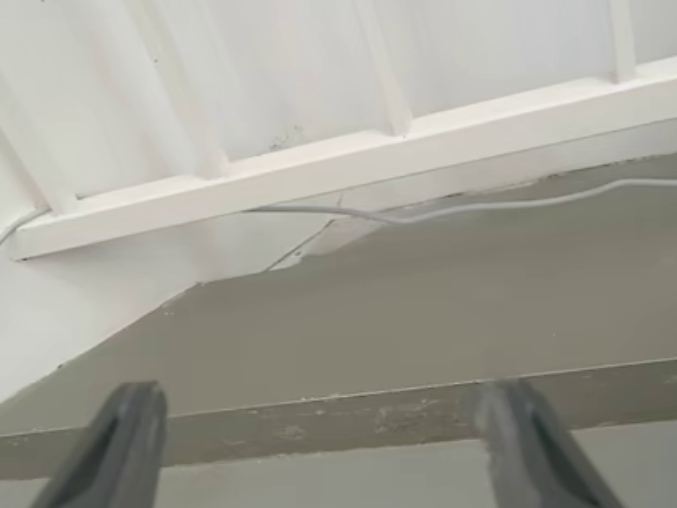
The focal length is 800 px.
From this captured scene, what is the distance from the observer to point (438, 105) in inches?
31.97

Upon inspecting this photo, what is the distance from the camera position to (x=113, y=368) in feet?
3.10

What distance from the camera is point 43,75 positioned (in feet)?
2.84

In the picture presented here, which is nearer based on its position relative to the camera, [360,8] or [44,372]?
[360,8]

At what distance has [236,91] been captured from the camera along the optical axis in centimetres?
84.7

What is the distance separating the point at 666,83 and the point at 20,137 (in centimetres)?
61.6

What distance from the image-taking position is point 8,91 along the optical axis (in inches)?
31.69

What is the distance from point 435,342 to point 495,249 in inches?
6.17

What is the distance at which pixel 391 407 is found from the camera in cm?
76.0

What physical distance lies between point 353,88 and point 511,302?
0.27 meters

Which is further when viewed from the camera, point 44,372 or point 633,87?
point 44,372

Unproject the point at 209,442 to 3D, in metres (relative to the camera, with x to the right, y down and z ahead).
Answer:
(-0.138, 0.203, 0.837)

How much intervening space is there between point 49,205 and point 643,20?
0.62m

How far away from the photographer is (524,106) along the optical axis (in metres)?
0.73

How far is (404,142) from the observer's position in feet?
2.47

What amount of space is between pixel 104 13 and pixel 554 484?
88.9 cm

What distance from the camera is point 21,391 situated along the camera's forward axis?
3.160 feet

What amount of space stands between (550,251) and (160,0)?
464 mm

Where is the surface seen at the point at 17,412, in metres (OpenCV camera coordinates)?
(-0.387, 0.191, 0.930)

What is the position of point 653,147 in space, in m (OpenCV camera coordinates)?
(0.346, -0.114, 0.912)
